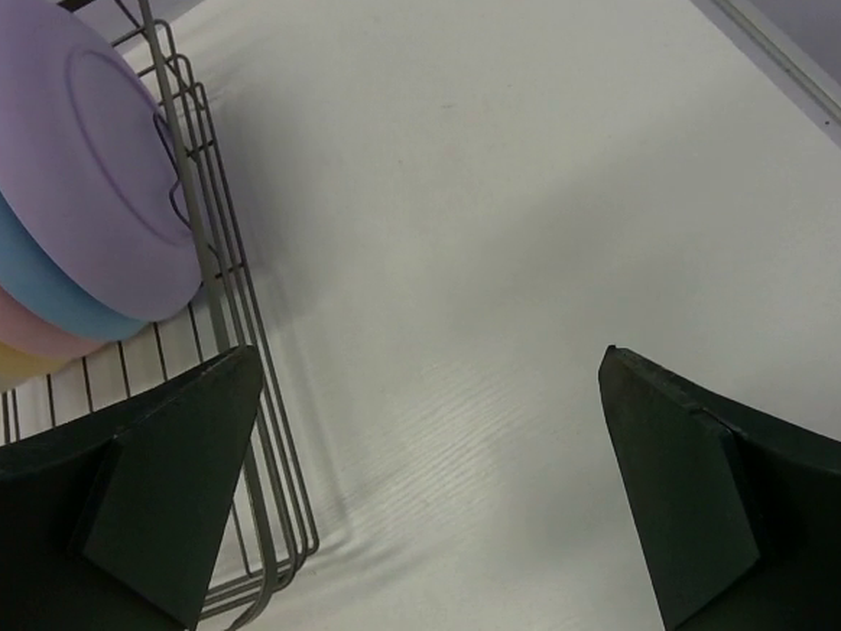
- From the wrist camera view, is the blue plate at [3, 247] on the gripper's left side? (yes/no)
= yes
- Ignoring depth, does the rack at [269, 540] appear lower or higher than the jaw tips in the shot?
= lower
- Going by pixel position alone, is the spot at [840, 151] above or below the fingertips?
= above
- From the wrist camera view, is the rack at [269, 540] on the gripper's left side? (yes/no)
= yes
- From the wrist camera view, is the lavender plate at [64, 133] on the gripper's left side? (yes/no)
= yes
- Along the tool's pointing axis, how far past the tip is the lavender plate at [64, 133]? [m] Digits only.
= 0.154
